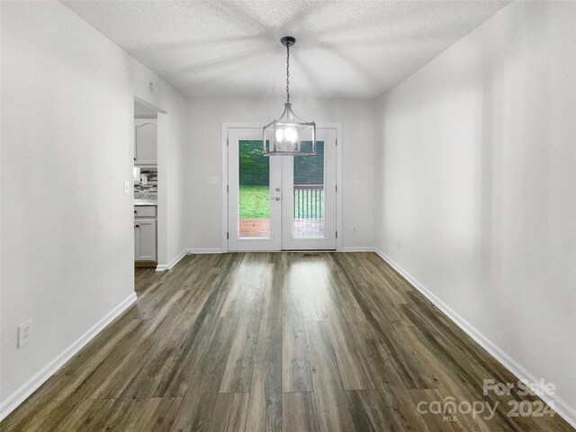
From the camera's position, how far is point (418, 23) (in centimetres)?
274

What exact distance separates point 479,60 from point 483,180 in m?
0.92

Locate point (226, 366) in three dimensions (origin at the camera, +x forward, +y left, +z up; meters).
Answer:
(2.26, 0.40, -0.98)

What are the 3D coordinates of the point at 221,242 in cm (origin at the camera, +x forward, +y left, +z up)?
(564, 107, -43)

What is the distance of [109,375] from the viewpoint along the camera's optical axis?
2.17 m

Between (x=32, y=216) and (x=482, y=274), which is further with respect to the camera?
(x=482, y=274)

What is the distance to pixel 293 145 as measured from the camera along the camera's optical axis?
289 centimetres

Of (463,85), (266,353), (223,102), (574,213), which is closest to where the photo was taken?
(574,213)

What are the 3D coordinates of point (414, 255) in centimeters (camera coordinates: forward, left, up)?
(402, -145, -45)

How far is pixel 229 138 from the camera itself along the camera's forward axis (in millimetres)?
5539

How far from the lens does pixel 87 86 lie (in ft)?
8.72

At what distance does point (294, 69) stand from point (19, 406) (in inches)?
146

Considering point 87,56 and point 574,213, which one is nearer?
point 574,213

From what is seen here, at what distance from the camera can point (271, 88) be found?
484cm

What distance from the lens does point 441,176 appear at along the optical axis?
3.31 metres

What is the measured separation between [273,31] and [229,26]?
359 millimetres

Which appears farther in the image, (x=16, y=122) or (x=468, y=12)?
(x=468, y=12)

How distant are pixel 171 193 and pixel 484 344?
3979mm

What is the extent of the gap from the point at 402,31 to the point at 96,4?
2.31 meters

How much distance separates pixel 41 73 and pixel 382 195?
4339 mm

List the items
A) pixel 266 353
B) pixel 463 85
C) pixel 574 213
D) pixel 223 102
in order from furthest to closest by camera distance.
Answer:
1. pixel 223 102
2. pixel 463 85
3. pixel 266 353
4. pixel 574 213

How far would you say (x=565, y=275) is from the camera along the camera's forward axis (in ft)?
6.03

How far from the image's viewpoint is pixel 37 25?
210 cm
